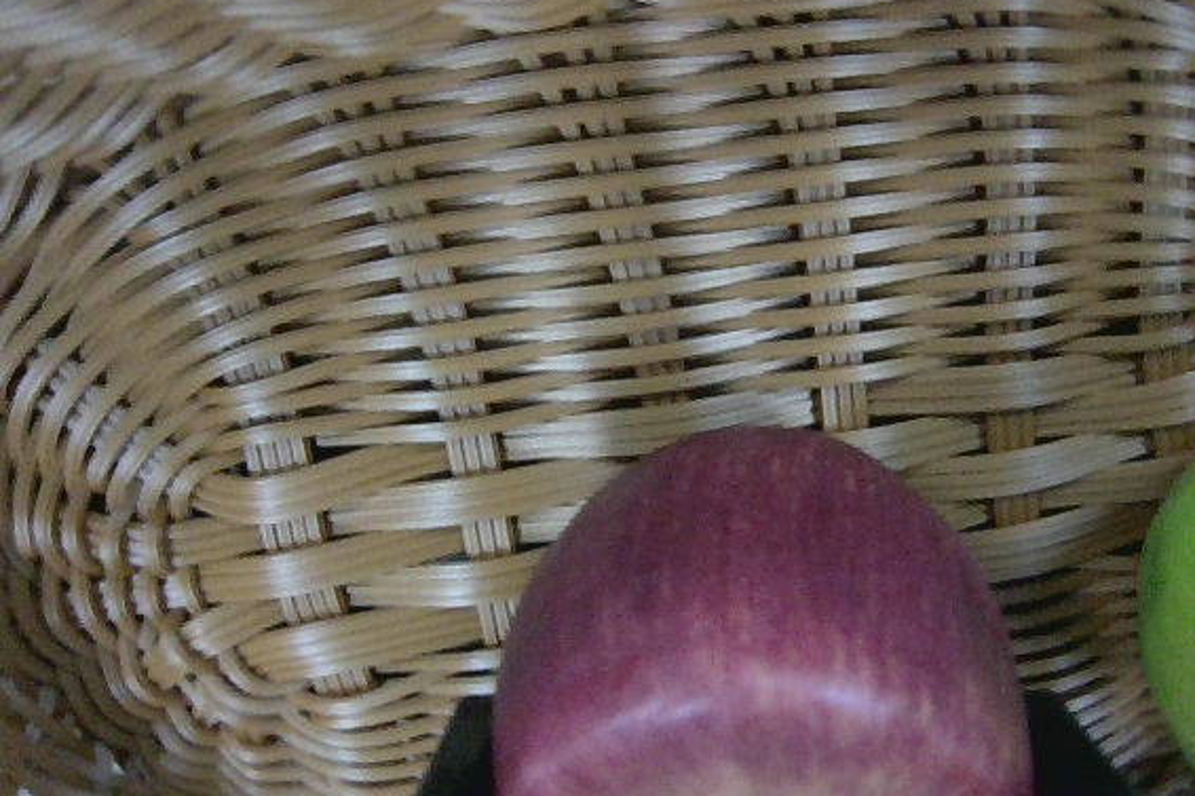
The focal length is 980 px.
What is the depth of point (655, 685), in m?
0.118
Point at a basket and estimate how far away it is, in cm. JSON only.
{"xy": [429, 193], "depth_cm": 15.7}
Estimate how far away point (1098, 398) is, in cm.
18.1
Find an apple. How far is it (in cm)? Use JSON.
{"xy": [756, 685], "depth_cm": 11.7}
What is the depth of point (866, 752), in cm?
11.7
